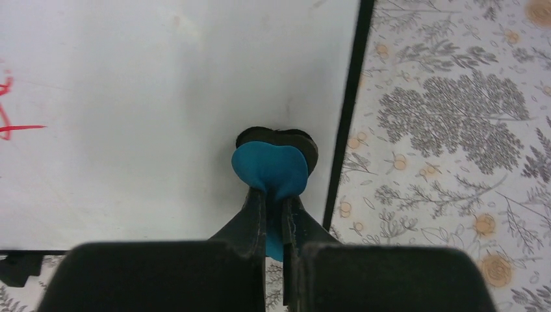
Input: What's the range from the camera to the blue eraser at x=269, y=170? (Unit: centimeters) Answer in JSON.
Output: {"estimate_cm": 12.1}
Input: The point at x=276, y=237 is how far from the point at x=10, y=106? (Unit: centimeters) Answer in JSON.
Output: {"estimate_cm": 13.5}
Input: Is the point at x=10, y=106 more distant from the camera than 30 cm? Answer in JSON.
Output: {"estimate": false}
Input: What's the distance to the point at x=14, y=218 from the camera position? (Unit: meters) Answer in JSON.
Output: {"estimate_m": 0.182}
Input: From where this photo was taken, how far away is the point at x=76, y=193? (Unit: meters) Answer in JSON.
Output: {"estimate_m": 0.167}
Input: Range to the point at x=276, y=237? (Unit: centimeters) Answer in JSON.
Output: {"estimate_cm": 11.2}
